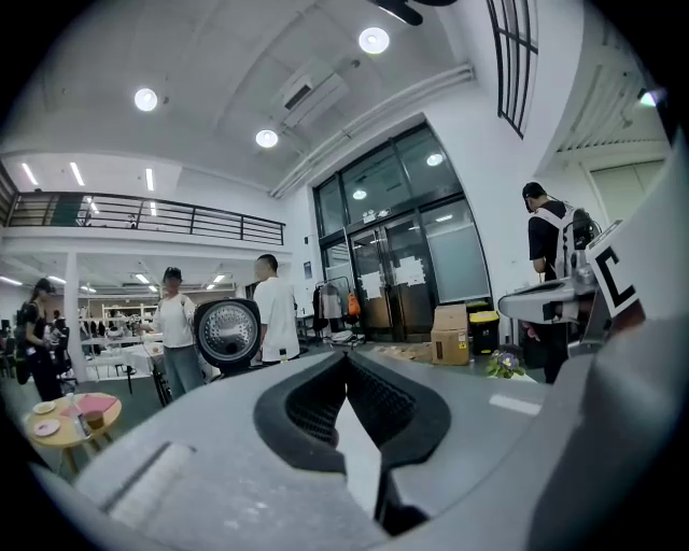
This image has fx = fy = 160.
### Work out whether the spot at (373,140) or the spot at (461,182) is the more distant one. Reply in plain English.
That would be the spot at (373,140).

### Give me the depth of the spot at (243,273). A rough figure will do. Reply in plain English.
Around 5.1m.

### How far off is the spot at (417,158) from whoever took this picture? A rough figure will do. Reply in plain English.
The camera is 2.8m from the spot at (417,158).

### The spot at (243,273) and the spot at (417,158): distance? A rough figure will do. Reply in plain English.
About 6.0m, straight-line.

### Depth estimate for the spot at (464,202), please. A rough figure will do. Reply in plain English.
I'd say 2.3m.

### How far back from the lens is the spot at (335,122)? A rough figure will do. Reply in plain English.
Maybe 3.0m.

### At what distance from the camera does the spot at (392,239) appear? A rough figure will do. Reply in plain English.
Around 3.2m.

